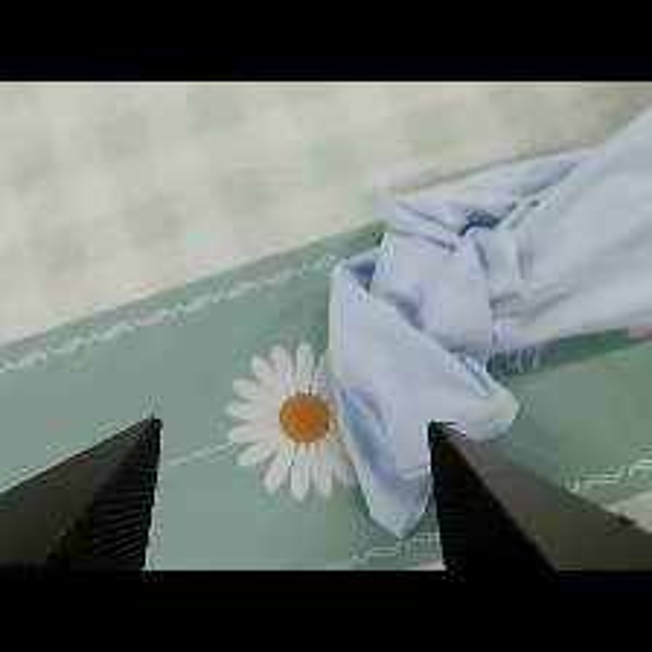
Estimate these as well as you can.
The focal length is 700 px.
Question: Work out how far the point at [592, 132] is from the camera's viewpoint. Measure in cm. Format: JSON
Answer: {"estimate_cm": 55.6}

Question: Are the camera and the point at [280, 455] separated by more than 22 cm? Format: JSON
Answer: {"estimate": true}

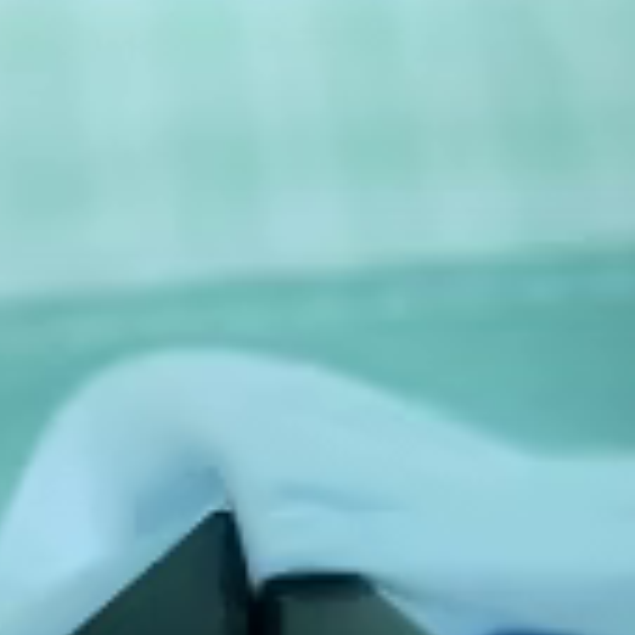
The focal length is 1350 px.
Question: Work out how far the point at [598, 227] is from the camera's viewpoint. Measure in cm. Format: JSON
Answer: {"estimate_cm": 62.3}

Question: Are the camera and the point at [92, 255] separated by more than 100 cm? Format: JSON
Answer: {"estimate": false}

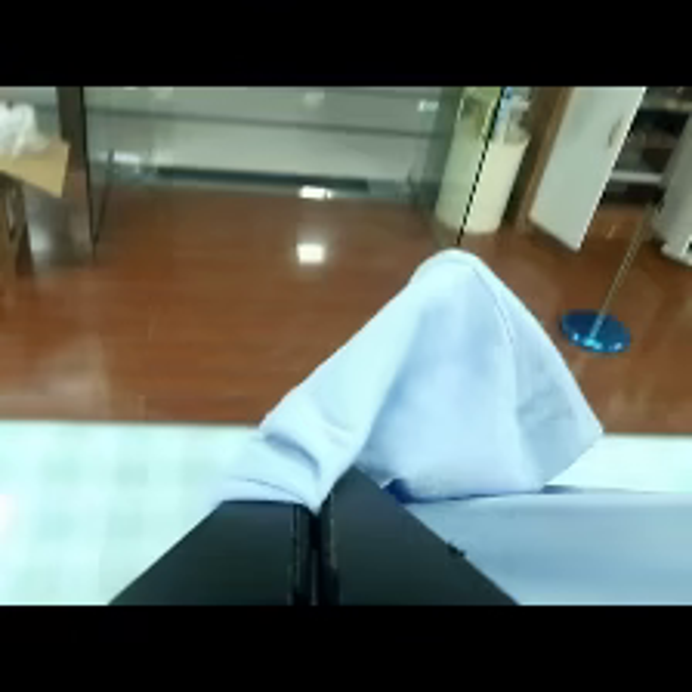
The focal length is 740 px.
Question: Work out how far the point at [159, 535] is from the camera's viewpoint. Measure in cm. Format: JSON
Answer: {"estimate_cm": 80.0}

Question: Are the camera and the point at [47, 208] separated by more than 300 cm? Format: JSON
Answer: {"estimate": false}

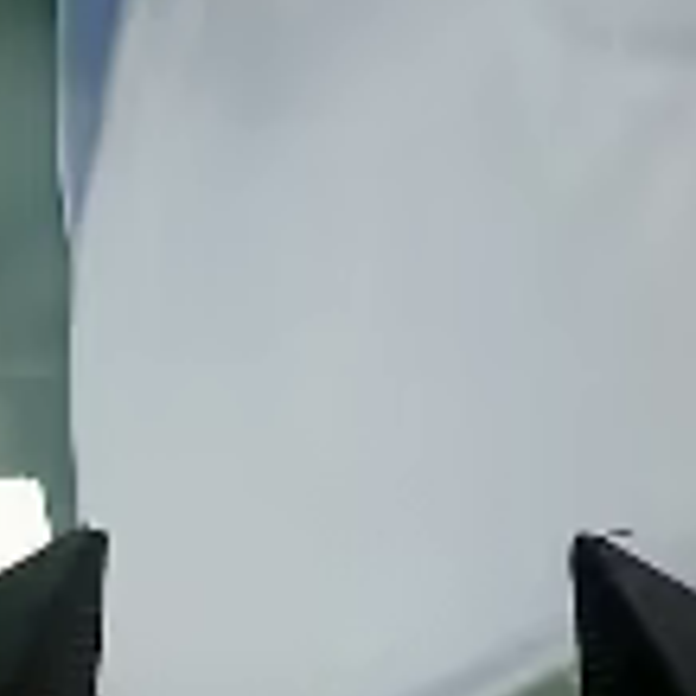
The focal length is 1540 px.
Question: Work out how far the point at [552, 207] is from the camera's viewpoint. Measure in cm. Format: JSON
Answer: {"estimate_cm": 29.1}

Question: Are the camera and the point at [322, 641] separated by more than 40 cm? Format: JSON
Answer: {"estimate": false}

